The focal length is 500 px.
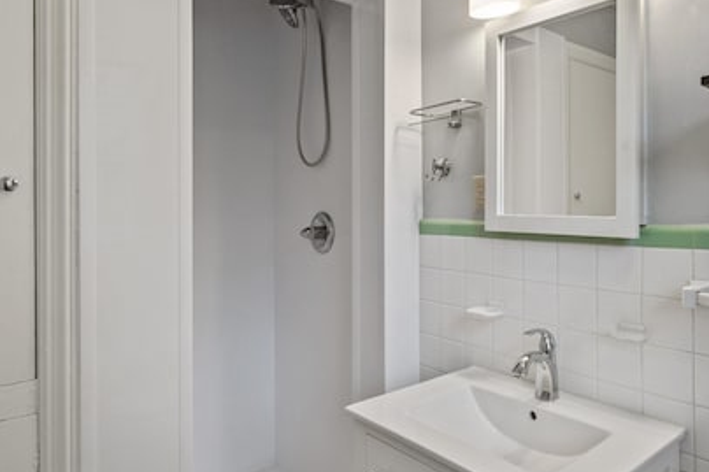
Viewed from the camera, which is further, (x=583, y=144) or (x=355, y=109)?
(x=355, y=109)

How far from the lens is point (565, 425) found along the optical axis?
1208 millimetres

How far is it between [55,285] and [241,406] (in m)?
1.54

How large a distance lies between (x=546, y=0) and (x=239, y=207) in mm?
1673

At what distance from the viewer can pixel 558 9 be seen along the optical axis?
1243mm

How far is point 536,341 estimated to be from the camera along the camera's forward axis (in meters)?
1.41

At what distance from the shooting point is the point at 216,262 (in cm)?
243

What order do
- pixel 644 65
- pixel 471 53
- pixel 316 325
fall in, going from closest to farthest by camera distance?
pixel 644 65, pixel 471 53, pixel 316 325

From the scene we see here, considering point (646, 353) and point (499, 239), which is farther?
point (499, 239)

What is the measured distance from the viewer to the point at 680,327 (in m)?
1.07

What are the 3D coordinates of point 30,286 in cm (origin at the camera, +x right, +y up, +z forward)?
(-68, -10, 118)

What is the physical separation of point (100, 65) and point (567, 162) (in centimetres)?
116

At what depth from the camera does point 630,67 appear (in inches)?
42.6

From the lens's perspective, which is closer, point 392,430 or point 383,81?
point 392,430

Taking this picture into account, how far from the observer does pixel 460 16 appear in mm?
1598

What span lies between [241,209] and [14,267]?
1345mm

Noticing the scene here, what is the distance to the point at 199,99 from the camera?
91.0 inches

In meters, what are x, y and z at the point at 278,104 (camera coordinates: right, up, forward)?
(-0.36, 0.65, 2.48)

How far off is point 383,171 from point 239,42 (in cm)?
117

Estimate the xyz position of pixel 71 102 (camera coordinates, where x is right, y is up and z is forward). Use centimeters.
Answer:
(-60, 29, 116)

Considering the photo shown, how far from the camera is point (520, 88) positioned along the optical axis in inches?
55.1

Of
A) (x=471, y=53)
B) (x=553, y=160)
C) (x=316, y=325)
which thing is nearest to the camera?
(x=553, y=160)

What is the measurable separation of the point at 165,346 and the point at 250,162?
133cm
